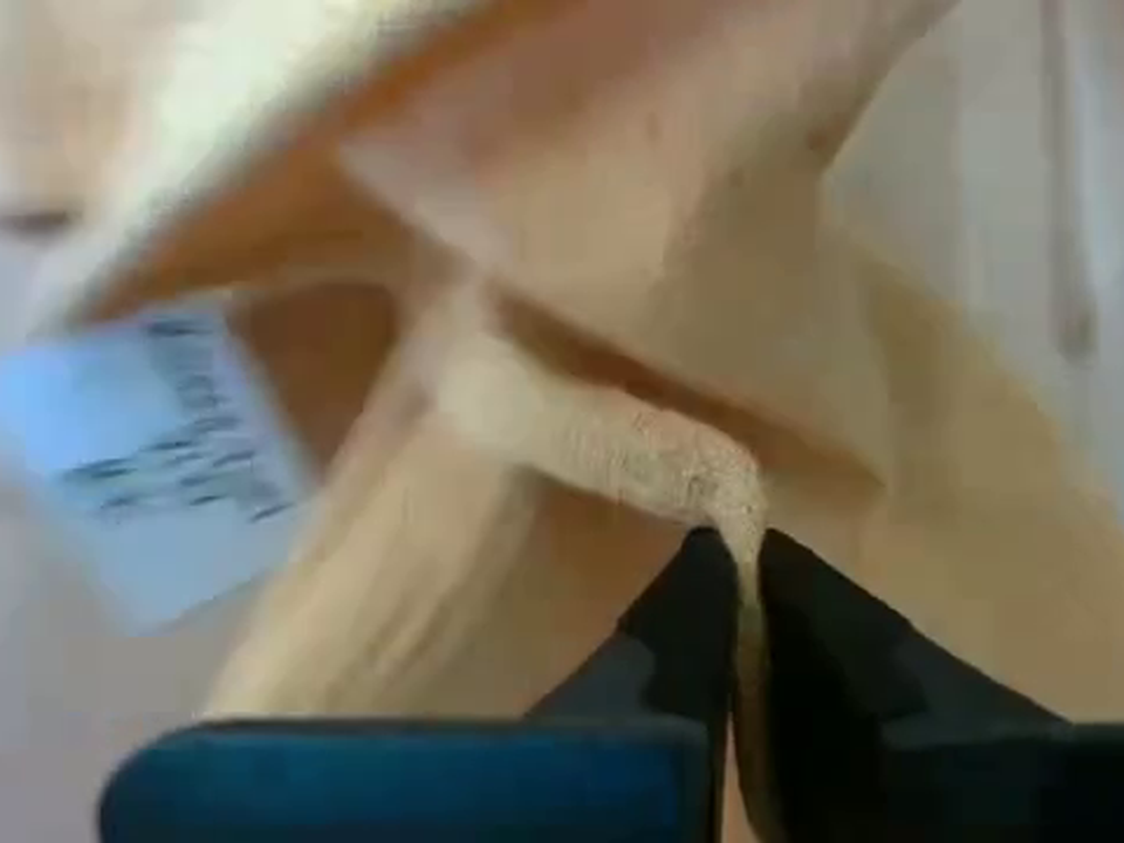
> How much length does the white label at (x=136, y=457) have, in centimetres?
6.3
